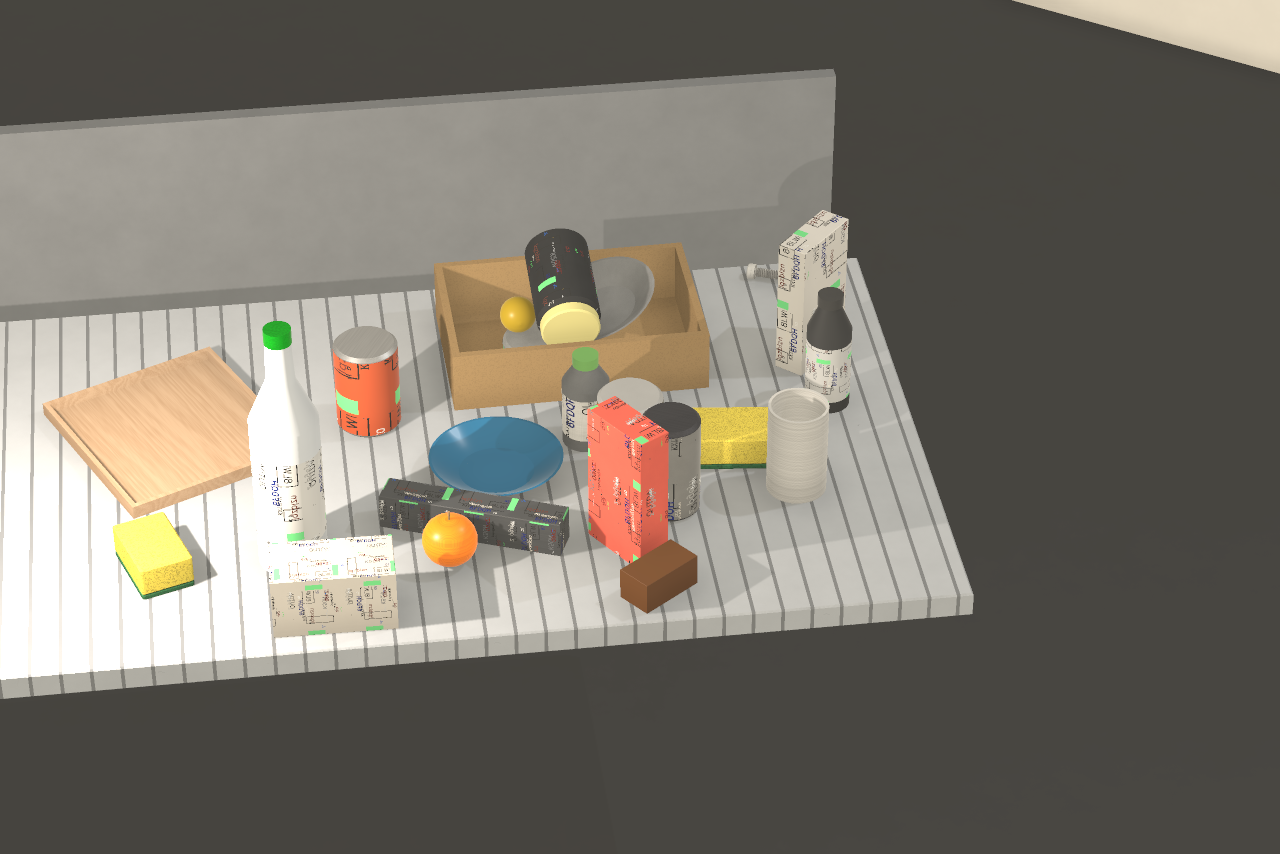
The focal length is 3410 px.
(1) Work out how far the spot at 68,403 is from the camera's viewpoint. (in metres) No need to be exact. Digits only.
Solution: 4.0
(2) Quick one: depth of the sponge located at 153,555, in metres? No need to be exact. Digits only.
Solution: 3.7
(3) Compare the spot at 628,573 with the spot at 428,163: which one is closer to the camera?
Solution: spot at 628,573
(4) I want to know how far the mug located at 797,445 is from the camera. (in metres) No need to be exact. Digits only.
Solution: 3.8
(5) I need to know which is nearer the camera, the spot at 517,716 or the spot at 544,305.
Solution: spot at 544,305
